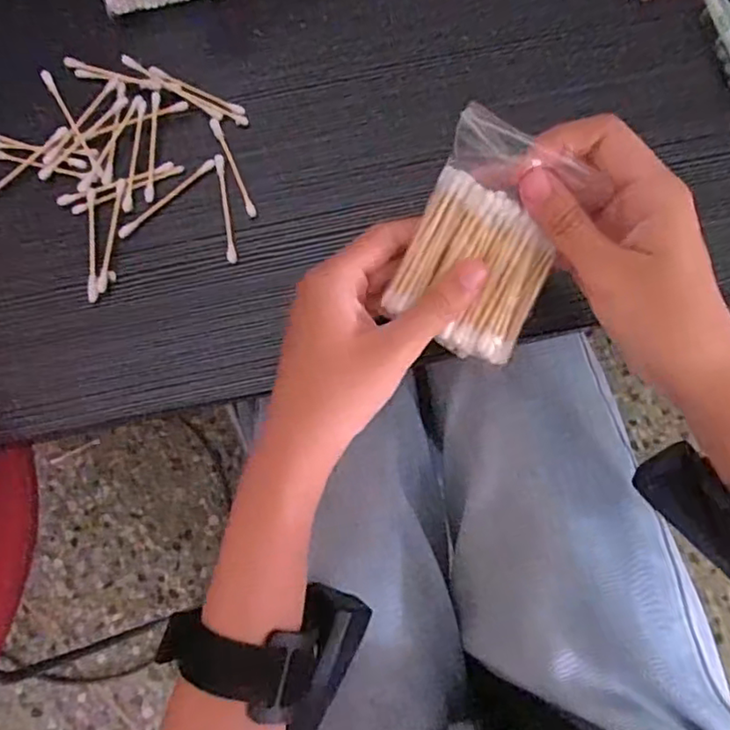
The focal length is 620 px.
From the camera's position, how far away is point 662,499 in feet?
1.054

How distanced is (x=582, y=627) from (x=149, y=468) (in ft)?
2.099

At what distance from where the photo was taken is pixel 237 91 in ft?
1.266

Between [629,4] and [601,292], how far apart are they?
235mm

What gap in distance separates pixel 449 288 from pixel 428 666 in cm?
22.7

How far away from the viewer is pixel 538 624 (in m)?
0.341

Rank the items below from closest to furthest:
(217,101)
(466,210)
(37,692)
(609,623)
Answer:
(466,210)
(609,623)
(217,101)
(37,692)

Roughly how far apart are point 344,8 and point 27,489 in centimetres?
37.5

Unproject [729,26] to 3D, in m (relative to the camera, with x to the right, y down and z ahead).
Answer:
(0.218, -0.202, 0.369)

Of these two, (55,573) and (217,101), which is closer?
(217,101)

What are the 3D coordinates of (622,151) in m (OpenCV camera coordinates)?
(0.108, -0.089, 0.258)

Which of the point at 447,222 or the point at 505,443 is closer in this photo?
the point at 447,222

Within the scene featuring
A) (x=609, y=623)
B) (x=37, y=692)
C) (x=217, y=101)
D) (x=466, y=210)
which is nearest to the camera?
(x=466, y=210)

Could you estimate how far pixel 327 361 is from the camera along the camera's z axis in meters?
0.268

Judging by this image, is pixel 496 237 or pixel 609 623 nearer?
pixel 496 237

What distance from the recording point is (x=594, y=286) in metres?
0.270

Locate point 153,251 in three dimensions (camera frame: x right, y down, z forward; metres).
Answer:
(-0.124, -0.067, 0.363)

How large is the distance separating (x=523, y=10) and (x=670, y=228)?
229 millimetres

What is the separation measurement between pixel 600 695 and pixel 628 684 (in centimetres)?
1.6

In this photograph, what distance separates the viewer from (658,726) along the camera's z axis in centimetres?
32.3

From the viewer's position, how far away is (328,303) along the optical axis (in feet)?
0.892

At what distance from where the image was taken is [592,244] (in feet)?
0.875

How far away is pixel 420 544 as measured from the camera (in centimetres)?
36.8
